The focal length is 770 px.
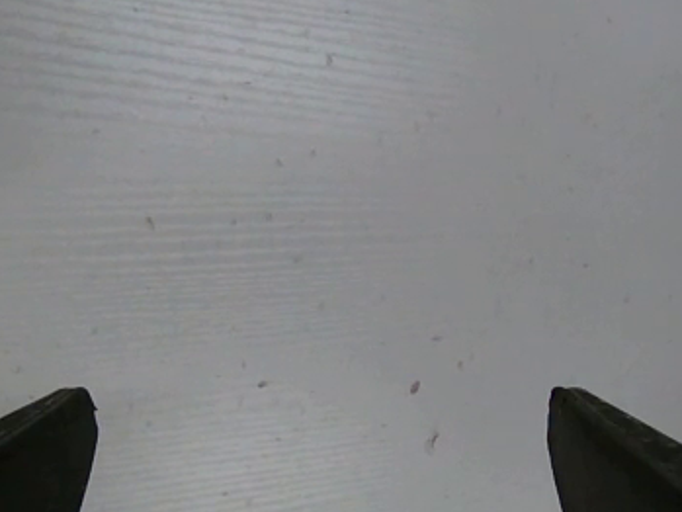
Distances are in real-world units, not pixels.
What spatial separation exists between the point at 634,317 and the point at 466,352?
10.7 cm

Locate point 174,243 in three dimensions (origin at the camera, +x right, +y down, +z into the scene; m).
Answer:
(-0.057, -0.004, 0.266)

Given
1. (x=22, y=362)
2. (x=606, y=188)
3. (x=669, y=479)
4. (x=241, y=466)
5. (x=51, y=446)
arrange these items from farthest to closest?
(x=606, y=188)
(x=241, y=466)
(x=22, y=362)
(x=51, y=446)
(x=669, y=479)

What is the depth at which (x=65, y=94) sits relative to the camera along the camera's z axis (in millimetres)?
245

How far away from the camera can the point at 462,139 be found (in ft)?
1.053

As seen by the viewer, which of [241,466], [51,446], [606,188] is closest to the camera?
[51,446]

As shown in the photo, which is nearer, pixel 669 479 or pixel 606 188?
pixel 669 479

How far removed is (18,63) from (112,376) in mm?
104

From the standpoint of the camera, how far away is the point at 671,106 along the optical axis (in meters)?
0.380

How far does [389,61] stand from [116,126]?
108mm

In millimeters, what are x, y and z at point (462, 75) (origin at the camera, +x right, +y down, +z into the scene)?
(49, -73, 318)

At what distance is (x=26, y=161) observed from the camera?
241 millimetres

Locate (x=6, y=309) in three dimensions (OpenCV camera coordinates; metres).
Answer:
(-0.106, 0.017, 0.241)

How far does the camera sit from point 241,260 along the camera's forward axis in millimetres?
279

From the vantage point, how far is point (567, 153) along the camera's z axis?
349mm

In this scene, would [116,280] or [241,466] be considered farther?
[241,466]

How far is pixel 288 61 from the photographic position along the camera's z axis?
28.1cm

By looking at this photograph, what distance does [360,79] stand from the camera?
0.969ft

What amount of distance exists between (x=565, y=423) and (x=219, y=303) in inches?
6.44

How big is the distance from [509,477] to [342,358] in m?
0.113

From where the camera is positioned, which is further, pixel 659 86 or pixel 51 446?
pixel 659 86

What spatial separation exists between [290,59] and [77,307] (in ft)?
0.377

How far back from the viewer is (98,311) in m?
0.255
